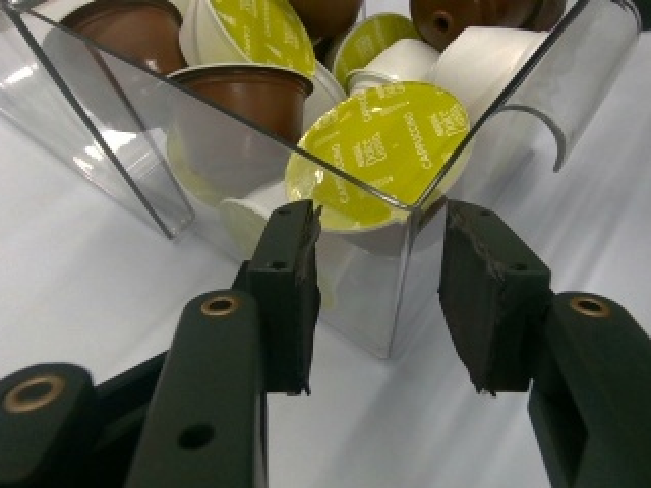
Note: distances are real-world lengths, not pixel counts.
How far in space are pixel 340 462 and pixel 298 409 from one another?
0.078 ft

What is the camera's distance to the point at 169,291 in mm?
197

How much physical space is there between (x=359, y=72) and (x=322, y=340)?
0.107 meters

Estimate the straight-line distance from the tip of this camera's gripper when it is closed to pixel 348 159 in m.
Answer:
0.017

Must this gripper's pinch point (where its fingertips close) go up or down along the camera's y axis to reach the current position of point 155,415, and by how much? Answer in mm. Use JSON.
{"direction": "down", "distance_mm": 25}

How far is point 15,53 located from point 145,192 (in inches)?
2.45

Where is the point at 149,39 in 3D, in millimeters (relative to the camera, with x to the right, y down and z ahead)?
(-60, -70, 154)

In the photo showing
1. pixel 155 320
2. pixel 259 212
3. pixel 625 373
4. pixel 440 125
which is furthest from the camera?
pixel 155 320

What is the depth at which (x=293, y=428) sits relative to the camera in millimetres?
159

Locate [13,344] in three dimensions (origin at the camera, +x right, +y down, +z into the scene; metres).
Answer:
(-0.130, 0.042, 0.192)

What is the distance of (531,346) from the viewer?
7.5 centimetres

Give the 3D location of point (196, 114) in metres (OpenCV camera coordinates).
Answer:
(-0.031, -0.031, 0.109)

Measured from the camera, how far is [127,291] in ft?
0.655

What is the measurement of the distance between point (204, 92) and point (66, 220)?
0.450ft

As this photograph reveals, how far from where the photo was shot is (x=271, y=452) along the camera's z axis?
15.5 cm

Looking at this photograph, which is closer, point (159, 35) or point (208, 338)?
point (208, 338)

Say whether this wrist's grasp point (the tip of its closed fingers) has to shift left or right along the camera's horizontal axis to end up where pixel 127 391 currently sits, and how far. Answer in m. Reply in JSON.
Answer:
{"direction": "left", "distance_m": 0.041}

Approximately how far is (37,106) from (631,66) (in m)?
0.313

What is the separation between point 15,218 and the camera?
0.760 ft

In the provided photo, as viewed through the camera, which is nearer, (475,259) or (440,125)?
(475,259)

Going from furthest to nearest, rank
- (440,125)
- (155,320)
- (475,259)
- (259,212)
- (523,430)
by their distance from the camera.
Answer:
(155,320) > (523,430) > (259,212) > (440,125) > (475,259)

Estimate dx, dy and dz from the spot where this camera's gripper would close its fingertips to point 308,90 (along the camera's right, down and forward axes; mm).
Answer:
(-17, -47, 41)

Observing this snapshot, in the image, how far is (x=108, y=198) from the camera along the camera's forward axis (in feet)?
0.764

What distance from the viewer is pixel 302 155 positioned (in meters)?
0.093

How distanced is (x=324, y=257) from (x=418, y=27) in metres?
0.117

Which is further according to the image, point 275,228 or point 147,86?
point 147,86

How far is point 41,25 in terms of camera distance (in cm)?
12.5
